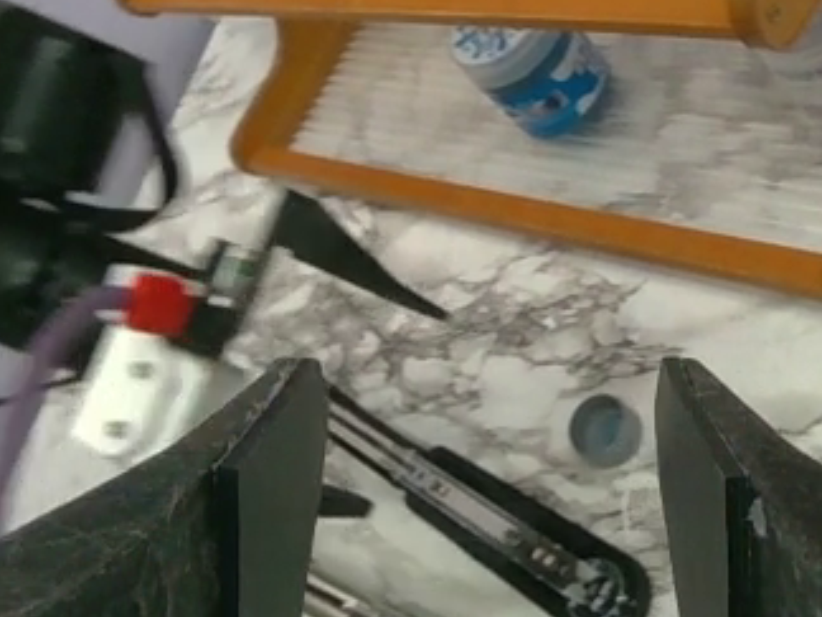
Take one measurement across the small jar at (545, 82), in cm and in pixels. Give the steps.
Actual size ≈ 7.8 cm
Edges: (473, 79), (608, 85)
Size in pixels = √((608 − 473)² + (85 − 79)²) = 135 px
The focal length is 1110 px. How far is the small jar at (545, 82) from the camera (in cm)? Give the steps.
Depth = focal length × actual size ÷ size in pixels = 1110 × 7.8 ÷ 135 = 64.1 cm
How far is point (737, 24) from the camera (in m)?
0.391
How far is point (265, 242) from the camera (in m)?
0.401
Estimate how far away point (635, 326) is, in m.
0.556
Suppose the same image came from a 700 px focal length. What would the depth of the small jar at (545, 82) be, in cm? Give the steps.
Depth = focal length × actual size ÷ size in pixels = 700 × 7.8 ÷ 135 = 40.4 cm
